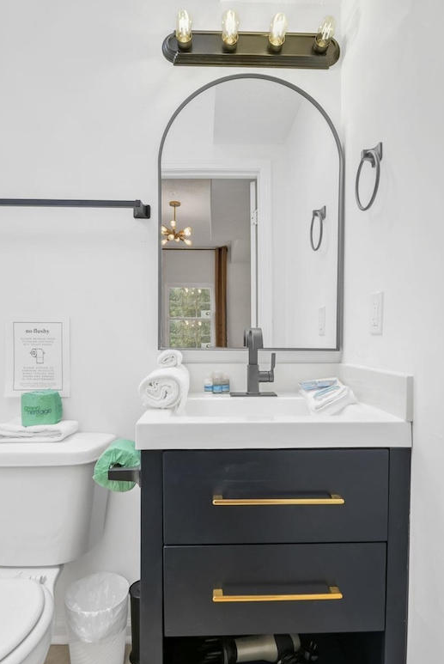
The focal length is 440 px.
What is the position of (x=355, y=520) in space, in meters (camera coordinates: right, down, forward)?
(0.31, 0.44, 1.01)

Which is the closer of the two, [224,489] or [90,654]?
[224,489]

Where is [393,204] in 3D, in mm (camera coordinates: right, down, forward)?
(451, -335, 1171)

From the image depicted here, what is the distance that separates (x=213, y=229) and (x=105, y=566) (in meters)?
1.27

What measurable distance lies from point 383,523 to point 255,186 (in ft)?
3.72

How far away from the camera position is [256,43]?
155 centimetres

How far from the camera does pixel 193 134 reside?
156cm

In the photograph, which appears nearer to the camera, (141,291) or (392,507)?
(392,507)

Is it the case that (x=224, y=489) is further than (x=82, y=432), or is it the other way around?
(x=82, y=432)

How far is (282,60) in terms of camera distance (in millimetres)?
1561

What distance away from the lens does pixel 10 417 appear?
61.4 inches

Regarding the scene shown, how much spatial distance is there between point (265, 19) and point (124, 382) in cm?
138

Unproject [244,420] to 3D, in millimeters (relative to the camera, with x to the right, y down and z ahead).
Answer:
(53, 210, 1038)

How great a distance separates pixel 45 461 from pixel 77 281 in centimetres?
62

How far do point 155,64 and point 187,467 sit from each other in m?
1.38

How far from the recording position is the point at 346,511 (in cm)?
101

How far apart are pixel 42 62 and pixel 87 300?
840mm

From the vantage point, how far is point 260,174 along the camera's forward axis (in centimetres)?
156

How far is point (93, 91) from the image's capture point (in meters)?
1.55

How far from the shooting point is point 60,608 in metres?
1.55

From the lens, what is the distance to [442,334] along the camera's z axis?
2.98 feet
